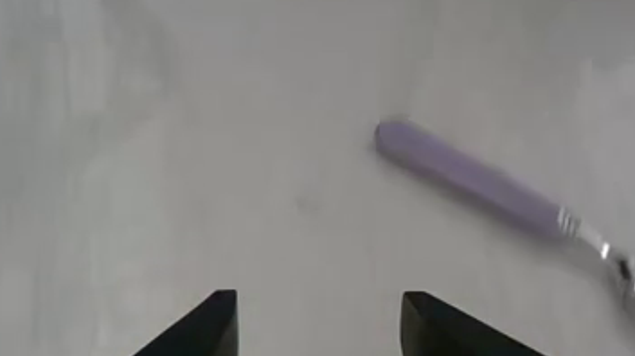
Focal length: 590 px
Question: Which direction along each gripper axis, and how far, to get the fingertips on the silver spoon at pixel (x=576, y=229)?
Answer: 4.8 in to the right; 1.4 in down; 5.3 in forward.

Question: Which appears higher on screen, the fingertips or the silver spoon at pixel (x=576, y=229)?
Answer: The silver spoon at pixel (x=576, y=229).

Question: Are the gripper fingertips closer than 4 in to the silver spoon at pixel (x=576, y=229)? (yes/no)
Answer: No.

